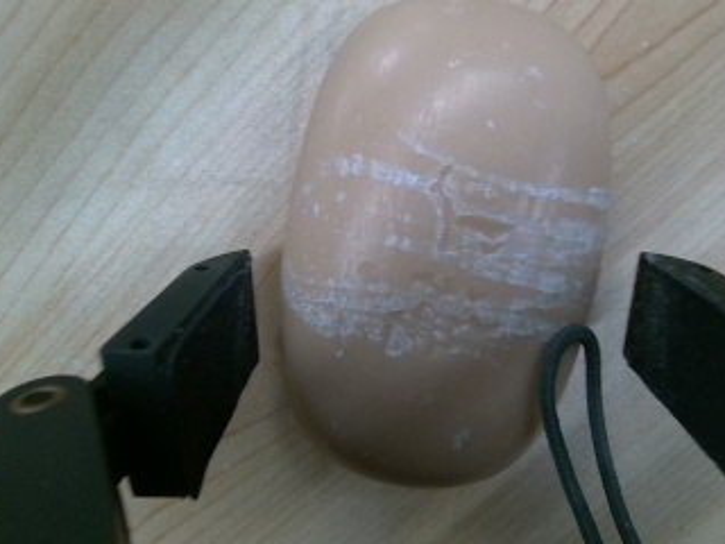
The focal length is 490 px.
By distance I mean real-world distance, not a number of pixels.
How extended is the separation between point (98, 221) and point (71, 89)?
0.092ft

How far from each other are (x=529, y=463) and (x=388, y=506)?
0.036 meters

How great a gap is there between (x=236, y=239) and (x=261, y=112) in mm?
28

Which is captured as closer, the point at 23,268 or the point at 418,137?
the point at 418,137

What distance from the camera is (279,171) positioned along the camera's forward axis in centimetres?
10.8

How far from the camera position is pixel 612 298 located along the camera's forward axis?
0.111 m

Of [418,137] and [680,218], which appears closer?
[418,137]

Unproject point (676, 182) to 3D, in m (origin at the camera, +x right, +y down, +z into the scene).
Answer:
(0.070, -0.020, 0.105)

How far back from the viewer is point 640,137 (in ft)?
0.342

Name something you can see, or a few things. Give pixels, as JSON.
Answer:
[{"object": "soap", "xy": [445, 227]}]

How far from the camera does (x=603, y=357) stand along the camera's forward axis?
11.3 centimetres

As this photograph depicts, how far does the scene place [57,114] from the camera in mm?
108

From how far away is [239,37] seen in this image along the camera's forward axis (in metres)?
0.104

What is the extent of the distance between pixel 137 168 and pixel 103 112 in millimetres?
14

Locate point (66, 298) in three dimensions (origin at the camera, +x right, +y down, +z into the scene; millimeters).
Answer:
(-66, 6, 114)

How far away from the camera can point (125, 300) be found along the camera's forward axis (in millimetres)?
114

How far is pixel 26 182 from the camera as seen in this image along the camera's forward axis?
110mm
